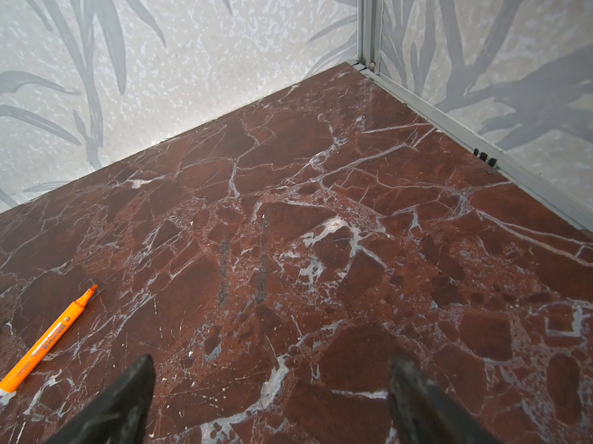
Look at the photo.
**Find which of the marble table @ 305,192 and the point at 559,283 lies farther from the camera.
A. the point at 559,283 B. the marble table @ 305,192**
B.

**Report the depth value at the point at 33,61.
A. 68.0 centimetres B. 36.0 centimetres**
B.

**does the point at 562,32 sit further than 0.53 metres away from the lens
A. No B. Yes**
A.

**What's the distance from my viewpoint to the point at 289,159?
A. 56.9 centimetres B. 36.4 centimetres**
B.

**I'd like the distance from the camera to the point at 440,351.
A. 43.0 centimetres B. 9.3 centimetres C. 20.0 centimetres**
C.

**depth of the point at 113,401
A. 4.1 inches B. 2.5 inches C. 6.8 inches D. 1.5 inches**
B.

